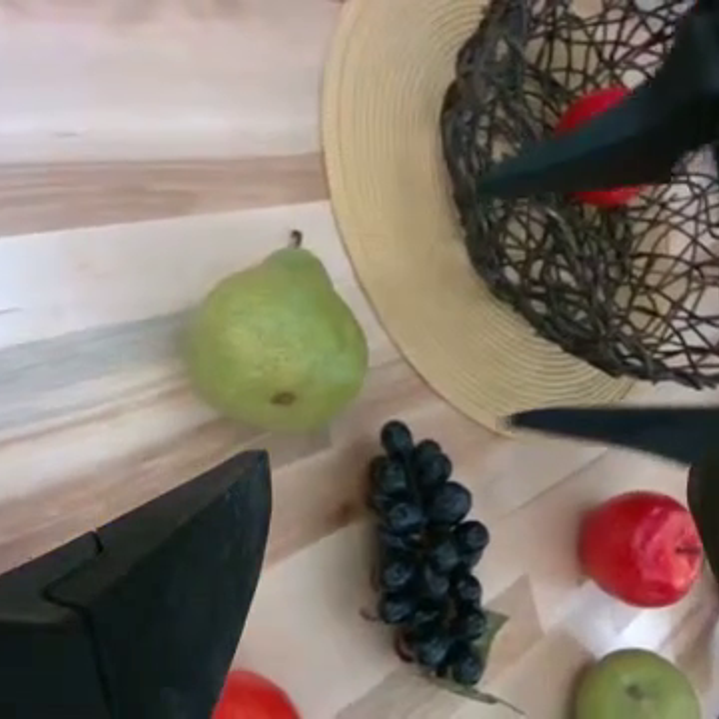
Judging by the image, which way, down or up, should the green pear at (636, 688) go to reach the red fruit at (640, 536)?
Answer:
Up.
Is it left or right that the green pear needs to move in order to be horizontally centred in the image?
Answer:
Left.
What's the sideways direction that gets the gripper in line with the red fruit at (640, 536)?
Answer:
Right.
